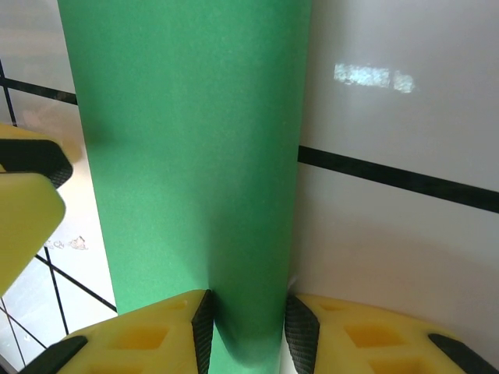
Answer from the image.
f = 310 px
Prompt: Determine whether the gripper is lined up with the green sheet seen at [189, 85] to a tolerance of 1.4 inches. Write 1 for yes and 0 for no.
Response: 0

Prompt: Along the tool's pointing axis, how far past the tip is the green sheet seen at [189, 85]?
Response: About 0.9 centimetres, forward only.

